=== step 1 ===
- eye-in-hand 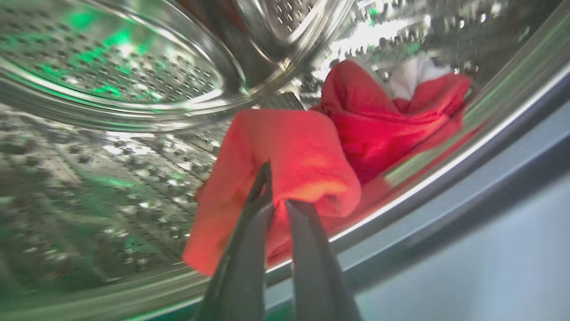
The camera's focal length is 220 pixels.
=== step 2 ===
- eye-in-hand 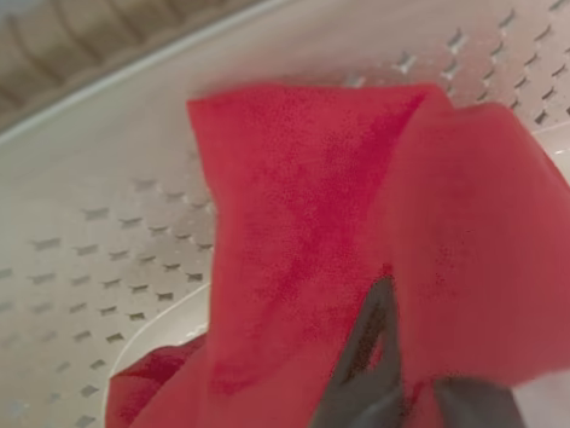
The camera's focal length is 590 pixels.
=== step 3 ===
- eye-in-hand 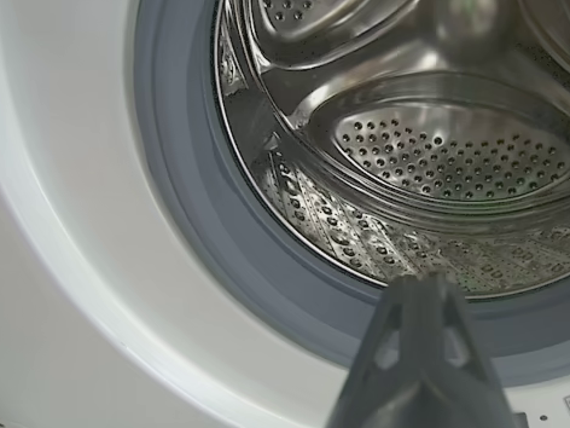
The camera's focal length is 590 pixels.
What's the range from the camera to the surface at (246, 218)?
41.2 centimetres
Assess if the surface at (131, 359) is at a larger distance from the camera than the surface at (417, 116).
no
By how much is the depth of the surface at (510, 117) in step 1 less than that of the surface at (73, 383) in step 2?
6.7 centimetres
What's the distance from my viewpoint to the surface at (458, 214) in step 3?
75.2 centimetres
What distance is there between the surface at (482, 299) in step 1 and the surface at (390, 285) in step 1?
4.6 centimetres
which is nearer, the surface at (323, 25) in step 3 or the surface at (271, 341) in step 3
the surface at (271, 341) in step 3
